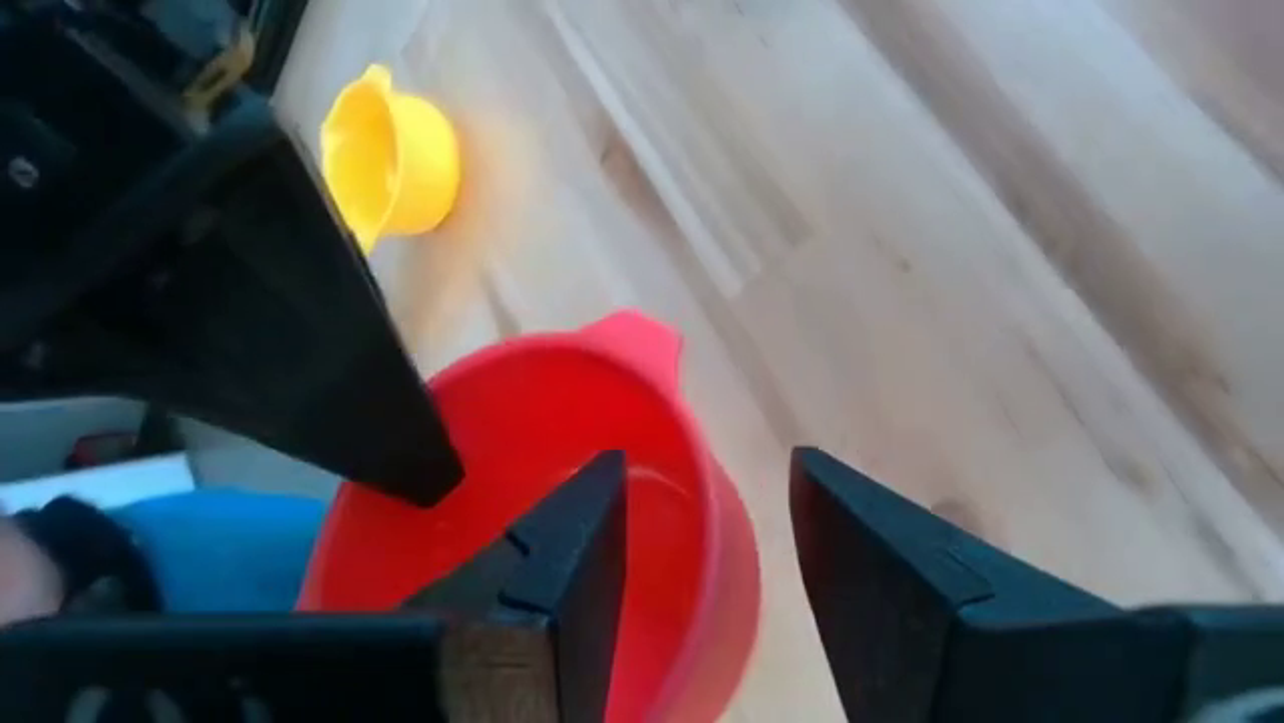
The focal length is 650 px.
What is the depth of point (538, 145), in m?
0.288
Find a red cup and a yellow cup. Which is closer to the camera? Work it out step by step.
Red cup: at (554, 398), depth ~ 13.4 cm
Yellow cup: at (404, 183), depth ~ 29.3 cm
Compare the depths: 13.4 < 29.3
Closer to the camera: red cup
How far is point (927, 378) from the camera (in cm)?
19.5
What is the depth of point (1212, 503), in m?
0.156
